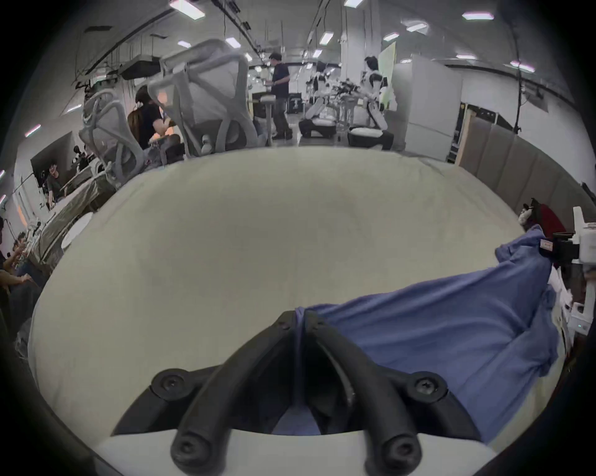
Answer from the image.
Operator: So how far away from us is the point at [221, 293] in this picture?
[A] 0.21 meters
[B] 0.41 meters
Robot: A
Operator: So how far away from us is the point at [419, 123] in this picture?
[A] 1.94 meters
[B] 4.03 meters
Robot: A
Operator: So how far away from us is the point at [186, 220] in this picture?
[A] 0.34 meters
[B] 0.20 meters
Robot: A
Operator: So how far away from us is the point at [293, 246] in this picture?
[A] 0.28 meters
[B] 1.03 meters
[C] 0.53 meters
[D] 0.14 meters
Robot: A
